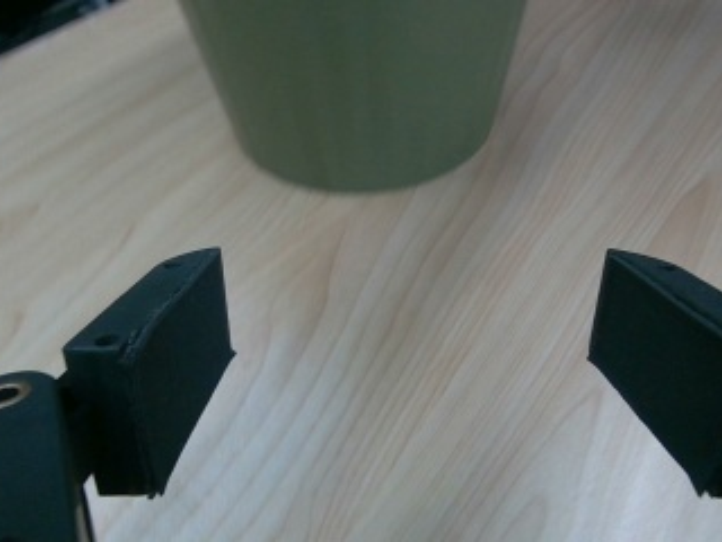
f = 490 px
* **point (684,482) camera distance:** 16 cm
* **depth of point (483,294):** 22 cm
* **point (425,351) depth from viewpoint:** 20 cm
